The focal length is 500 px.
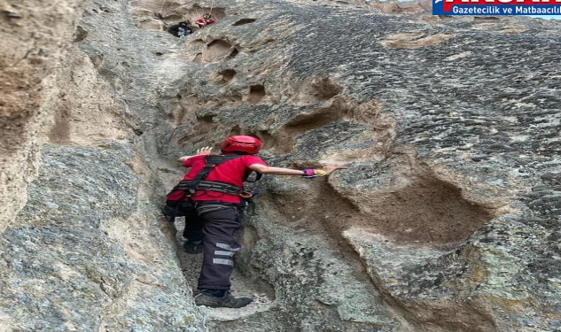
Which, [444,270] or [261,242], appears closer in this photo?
[444,270]

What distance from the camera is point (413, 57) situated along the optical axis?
23.4 feet

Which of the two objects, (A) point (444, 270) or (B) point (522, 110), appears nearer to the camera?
(A) point (444, 270)

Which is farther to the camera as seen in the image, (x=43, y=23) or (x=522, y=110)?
(x=522, y=110)

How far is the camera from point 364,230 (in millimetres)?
5021

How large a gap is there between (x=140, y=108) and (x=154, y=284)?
21.8 feet

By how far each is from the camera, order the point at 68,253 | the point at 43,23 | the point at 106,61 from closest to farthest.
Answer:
1. the point at 43,23
2. the point at 68,253
3. the point at 106,61

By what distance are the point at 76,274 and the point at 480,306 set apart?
294 centimetres

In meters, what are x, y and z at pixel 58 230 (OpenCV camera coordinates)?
(-1.73, 0.51, 3.91)

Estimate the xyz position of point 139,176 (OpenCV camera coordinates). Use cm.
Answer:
(-174, 13, 615)

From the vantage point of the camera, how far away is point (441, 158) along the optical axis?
15.8ft

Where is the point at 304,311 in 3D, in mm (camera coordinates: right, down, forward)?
(220, 1336, 4582)

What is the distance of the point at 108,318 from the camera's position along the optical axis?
3526 millimetres

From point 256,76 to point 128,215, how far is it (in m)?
4.41

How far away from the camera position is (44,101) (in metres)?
2.45

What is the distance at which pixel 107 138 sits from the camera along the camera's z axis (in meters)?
6.32

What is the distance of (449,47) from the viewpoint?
730 cm

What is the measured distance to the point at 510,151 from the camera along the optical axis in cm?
466

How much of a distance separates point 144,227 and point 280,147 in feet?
7.80

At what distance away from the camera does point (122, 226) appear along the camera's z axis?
15.6 feet

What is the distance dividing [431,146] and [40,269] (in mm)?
3656

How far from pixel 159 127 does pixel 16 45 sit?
25.5ft

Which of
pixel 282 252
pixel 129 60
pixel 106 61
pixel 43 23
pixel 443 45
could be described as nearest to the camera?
pixel 43 23
